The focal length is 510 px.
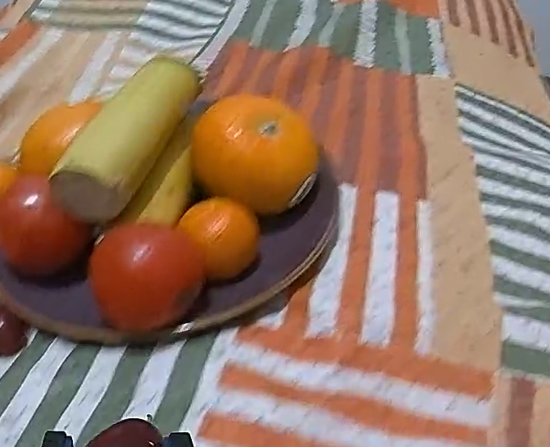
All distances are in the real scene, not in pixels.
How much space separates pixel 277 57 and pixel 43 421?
342 millimetres

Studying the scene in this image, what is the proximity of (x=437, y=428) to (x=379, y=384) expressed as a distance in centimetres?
3.0

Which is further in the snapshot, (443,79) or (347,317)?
(443,79)

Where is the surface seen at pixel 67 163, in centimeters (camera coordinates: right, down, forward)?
(-8.5, -2.7, 20.0)

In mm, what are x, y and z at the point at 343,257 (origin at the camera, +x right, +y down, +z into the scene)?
(33, 15, 244)

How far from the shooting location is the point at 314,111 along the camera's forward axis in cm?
36.5

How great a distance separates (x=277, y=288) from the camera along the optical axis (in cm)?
21.3

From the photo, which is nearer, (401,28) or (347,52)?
(347,52)

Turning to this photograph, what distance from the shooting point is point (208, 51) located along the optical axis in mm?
424

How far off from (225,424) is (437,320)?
105mm

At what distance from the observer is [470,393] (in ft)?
0.64

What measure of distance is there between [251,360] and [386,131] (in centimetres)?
21.0

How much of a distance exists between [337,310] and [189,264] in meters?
0.07

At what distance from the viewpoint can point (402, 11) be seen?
0.49 m

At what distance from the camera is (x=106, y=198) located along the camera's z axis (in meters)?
0.21

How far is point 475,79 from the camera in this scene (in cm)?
42.9

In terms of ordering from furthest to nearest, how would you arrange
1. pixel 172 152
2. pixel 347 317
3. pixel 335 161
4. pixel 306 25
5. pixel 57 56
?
1. pixel 306 25
2. pixel 57 56
3. pixel 335 161
4. pixel 172 152
5. pixel 347 317

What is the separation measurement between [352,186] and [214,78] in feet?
0.54

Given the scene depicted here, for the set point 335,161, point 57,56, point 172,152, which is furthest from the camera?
point 57,56

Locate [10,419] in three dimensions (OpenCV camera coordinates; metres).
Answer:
(-0.102, 0.076, 0.168)

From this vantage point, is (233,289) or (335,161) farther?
(335,161)

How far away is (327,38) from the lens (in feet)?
1.42

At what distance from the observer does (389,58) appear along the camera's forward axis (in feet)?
1.43
